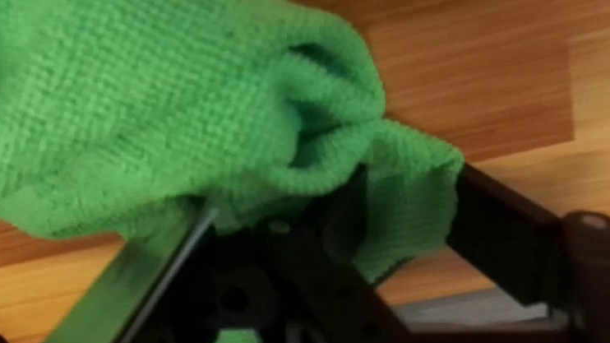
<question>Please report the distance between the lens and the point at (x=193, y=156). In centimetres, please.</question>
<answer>approximately 12.9 centimetres</answer>
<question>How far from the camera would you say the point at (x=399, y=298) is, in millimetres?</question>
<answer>approximately 95 millimetres</answer>
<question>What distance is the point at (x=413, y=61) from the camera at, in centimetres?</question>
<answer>approximately 14.7 centimetres</answer>
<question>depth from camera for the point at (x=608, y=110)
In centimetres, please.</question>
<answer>approximately 15.3 centimetres</answer>
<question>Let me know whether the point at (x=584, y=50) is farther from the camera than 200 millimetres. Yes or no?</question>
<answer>no</answer>
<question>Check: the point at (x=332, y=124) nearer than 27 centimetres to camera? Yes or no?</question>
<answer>yes</answer>
